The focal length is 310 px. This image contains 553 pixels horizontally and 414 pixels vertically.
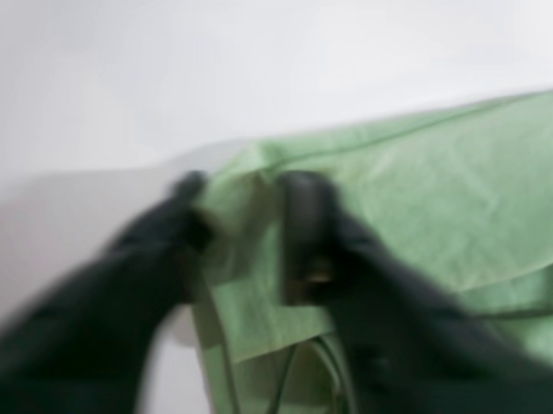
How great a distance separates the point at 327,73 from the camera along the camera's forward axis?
0.120 meters

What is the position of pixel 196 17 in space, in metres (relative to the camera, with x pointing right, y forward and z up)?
(-0.028, 0.105, 0.065)

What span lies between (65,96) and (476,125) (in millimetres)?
151

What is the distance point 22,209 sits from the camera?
102 millimetres

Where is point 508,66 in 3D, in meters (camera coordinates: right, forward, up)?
(0.093, 0.133, 0.056)

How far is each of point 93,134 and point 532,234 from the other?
17.5 cm

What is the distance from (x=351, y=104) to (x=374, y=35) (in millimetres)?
27

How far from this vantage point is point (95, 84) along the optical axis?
0.328 ft

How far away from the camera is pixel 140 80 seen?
10.3 centimetres

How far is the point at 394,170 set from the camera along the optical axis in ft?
0.400

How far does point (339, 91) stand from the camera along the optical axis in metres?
0.122

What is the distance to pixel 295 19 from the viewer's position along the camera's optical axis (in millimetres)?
114

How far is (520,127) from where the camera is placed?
0.428 ft

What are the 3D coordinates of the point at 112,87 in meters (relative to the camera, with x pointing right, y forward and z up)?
(-0.055, 0.101, 0.040)

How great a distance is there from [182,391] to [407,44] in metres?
0.170

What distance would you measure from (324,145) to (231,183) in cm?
3.8

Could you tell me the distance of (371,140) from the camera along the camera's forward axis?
121 mm

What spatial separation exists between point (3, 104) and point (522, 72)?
193mm
